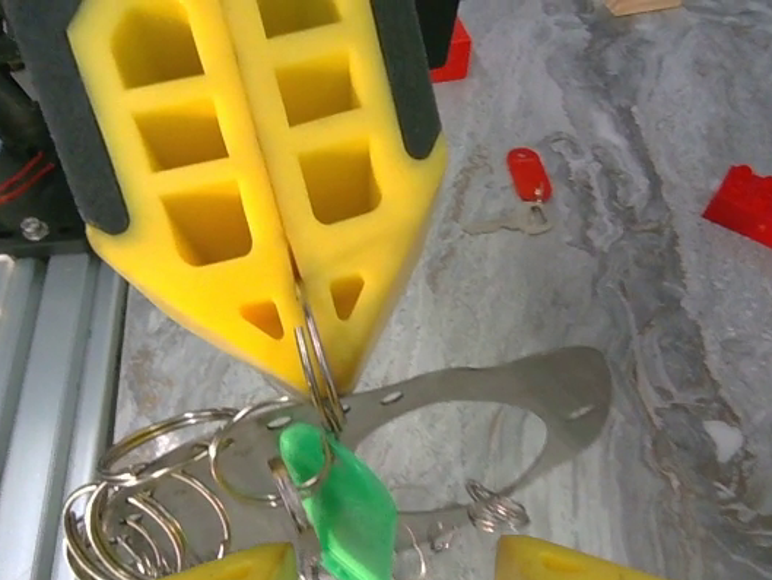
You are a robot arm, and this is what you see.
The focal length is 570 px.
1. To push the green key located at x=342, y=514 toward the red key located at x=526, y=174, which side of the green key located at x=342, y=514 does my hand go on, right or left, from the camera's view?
left
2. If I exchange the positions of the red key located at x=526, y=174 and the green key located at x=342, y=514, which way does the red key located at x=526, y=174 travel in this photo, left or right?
left
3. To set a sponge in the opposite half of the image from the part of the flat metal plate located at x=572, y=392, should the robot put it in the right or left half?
left
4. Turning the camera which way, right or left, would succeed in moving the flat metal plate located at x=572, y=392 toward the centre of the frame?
right
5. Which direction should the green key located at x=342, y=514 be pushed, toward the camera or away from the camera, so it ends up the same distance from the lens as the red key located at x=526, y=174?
away from the camera
